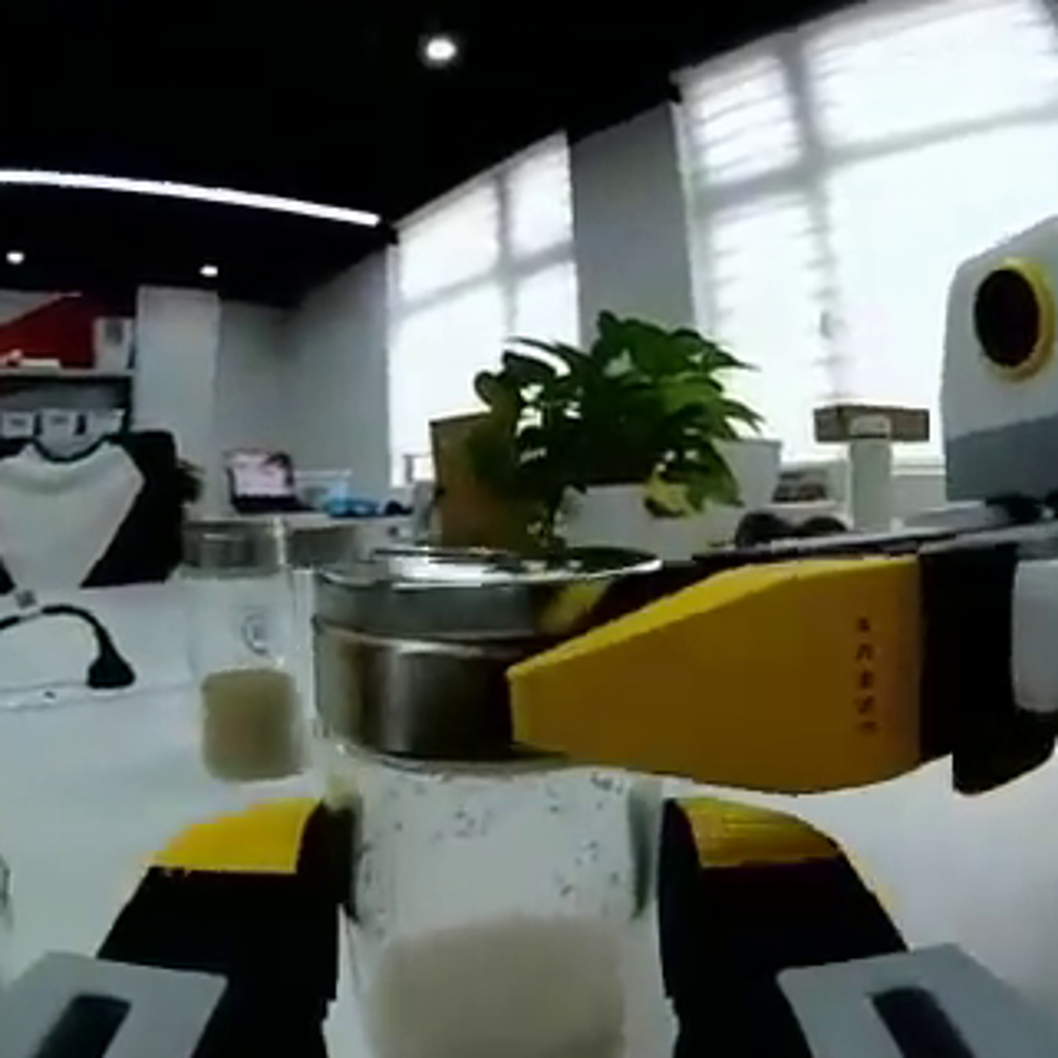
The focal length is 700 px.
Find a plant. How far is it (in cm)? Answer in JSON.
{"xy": [624, 410], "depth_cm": 87.0}
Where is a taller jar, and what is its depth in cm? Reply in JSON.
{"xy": [505, 861], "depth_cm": 8.8}
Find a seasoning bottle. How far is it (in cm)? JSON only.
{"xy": [235, 575], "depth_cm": 29.1}
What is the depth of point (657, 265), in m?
2.751
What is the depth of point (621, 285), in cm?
291.2
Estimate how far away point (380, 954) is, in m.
0.094
